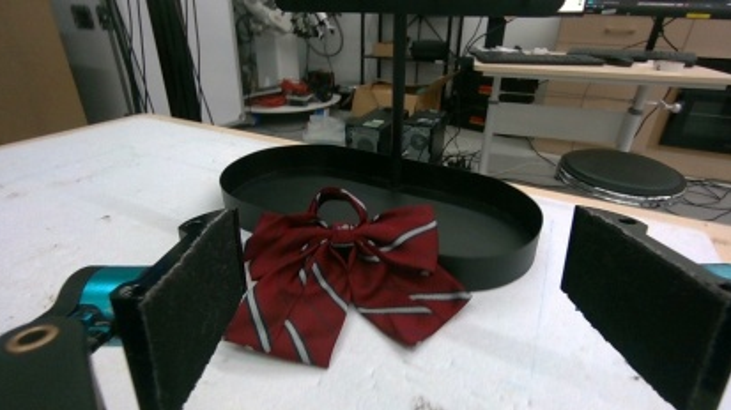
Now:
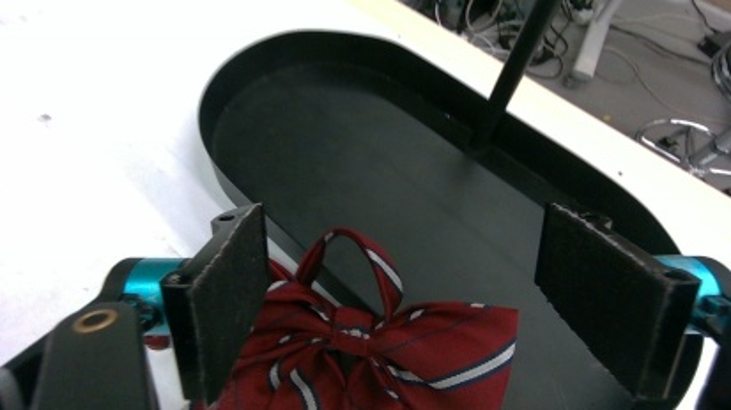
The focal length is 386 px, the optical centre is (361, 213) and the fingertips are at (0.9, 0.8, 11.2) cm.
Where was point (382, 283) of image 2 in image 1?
[357, 207]
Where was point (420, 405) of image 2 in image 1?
[391, 256]
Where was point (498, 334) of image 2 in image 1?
[425, 216]
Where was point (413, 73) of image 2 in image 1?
[345, 159]
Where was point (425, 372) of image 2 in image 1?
[390, 237]
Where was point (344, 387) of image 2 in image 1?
[346, 269]
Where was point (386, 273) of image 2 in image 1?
[355, 200]
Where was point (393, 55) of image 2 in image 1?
[331, 152]
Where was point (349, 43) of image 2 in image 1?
[301, 152]
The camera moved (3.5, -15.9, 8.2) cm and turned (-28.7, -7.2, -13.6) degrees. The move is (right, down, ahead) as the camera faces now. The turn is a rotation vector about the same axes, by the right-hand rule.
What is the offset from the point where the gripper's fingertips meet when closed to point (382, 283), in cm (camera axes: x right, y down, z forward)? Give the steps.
In image 1: (357, 207)
Lens distortion: small
Without the rotation = (357, 207) rotated by (28.7, 7.2, 13.6) degrees = (437, 0)
Shift in y = 0 - 283 = -283 px
Pixels from centre = 0 - 213 = -213 px
Depth = (focal length * move down - pixels from centre * move ahead) / shift = (386 * (-15.9) - (-213) * 8.2) / (-283) = (-6137.4 - (-1746.6)) / (-283) = -4390.8 / (-283) = 15.5 cm
Right of the camera = (x - centre x) * depth / focal length = (382 - 361) * 15.5 / 386 = 0.8 cm
Down from the camera = (y - centre y) * depth / focal length = (283 - 213) * 15.5 / 386 = 2.8 cm
Offset = (right, down, depth) - fingertips = (0.8, 2.8, 15.5) - (0.9, 0.8, 11.2) = (-0.1, 2.0, 4.3) cm
Would closing now pinch that exact spot? no
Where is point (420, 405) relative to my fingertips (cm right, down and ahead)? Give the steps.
In image 1: (391, 256)
Lens distortion: small
Without the rotation = (391, 256) rotated by (28.7, 7.2, 13.6) degrees = (458, 68)
Shift in y = 68 - 405 = -337 px
Pixels from centre = 68 - 213 = -145 px
Depth = (focal length * move down - pixels from centre * move ahead) / shift = (386 * (-15.9) - (-145) * 8.2) / (-337) = (-6137.4 - (-1189)) / (-337) = -4948.4 / (-337) = 14.7 cm
Right of the camera = (x - centre x) * depth / focal length = (420 - 361) * 14.7 / 386 = 2.2 cm
Down from the camera = (y - centre y) * depth / focal length = (405 - 213) * 14.7 / 386 = 7.3 cm
Offset = (right, down, depth) - fingertips = (2.2, 7.3, 14.7) - (0.9, 0.8, 11.2) = (1.3, 6.5, 3.5) cm
Would closing now pinch that exact spot? no
